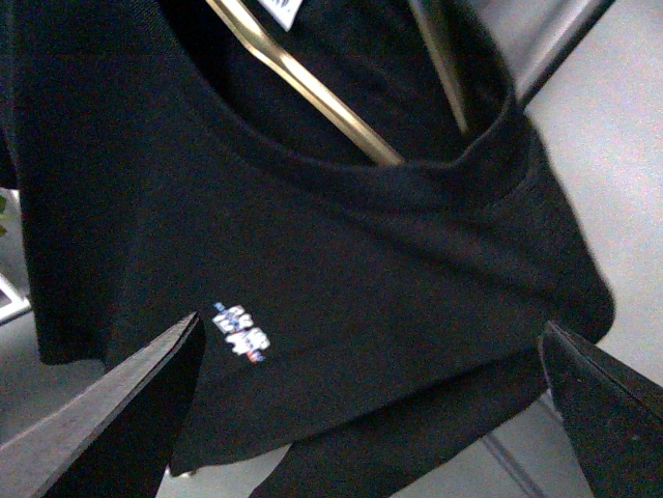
(1) What's the z-distance of the surface at (78,430) from the camera?
A) 3.5 inches
B) 2.5 inches
Solution: B)
(2) Say the depth of the surface at (265,99).
A) 6.2 inches
B) 11.1 inches
C) 3.4 inches
Solution: A)
(3) The surface at (78,430) to the surface at (174,389), how far? Give it in inches.
Solution: 0.9 inches
(4) how far is the surface at (59,425) from the surface at (161,419) in real life
Give it in inches.
Solution: 0.8 inches
(5) Determine the distance from the surface at (134,420) to the surface at (265,99).
A) 10.3 inches
B) 4.9 inches
Solution: B)
